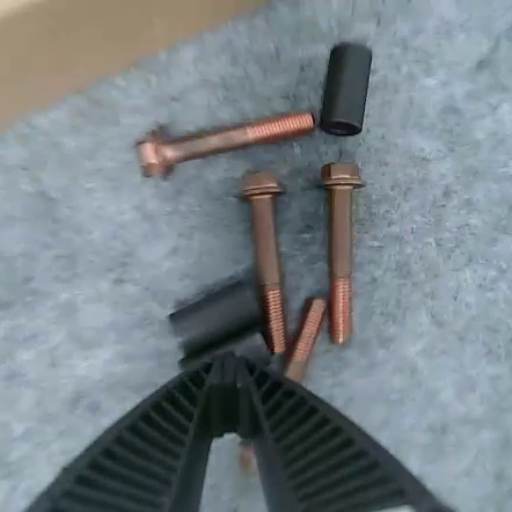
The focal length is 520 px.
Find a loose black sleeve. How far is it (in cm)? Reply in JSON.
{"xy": [345, 87], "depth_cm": 21.5}
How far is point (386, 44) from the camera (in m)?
0.234
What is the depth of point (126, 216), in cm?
21.8
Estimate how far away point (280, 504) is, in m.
0.086
